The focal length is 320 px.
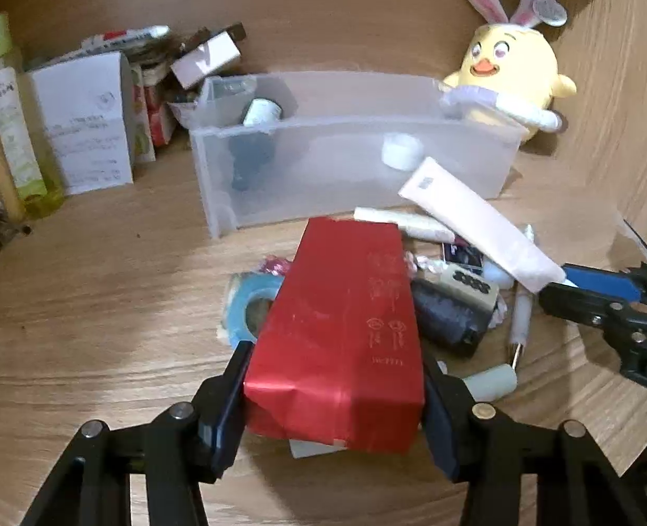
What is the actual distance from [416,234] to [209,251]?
136 mm

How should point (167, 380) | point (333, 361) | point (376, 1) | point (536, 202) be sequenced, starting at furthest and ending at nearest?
point (376, 1) → point (536, 202) → point (167, 380) → point (333, 361)

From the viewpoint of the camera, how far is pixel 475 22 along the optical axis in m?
0.355

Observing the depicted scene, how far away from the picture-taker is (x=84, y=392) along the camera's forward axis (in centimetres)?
12.4

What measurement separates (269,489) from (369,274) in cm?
10.0

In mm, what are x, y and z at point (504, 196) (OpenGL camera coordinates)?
(175, 65, -274)

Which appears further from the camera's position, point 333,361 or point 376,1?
point 376,1

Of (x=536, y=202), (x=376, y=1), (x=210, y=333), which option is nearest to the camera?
(x=210, y=333)

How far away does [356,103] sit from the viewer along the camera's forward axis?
0.324 meters

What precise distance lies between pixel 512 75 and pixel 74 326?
0.489m

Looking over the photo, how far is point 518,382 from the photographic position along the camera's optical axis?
138 millimetres

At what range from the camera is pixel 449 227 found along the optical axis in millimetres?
193

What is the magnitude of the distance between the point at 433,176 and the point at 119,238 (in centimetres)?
23.2

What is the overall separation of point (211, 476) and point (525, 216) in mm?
300

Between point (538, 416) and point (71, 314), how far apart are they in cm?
27.6

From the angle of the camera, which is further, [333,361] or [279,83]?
[279,83]

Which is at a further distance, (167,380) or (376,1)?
(376,1)

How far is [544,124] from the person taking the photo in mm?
292

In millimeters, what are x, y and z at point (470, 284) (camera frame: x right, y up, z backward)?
(80, -11, -164)

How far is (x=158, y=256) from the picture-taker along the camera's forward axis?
0.199 m

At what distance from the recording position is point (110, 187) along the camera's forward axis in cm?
26.8

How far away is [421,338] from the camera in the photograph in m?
0.157

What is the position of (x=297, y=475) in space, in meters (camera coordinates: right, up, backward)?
(-0.011, -0.085, -0.109)
